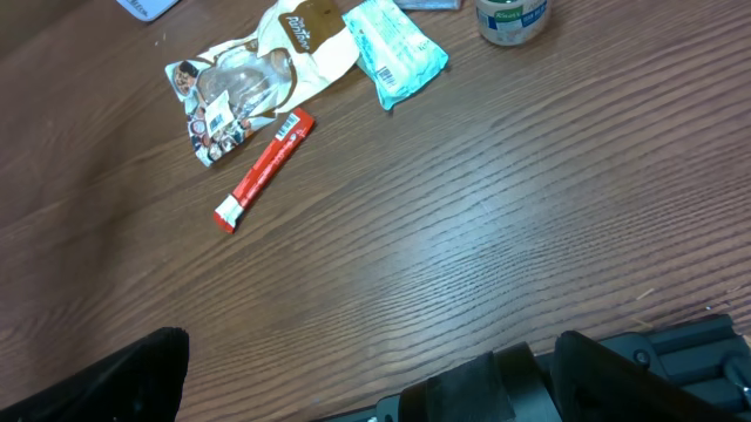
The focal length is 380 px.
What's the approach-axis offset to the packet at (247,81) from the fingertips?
39.2 centimetres
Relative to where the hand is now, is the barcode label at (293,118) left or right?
left
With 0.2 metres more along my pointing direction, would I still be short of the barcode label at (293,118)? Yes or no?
yes
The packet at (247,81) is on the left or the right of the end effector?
left
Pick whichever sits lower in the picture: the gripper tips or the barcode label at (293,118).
the gripper tips
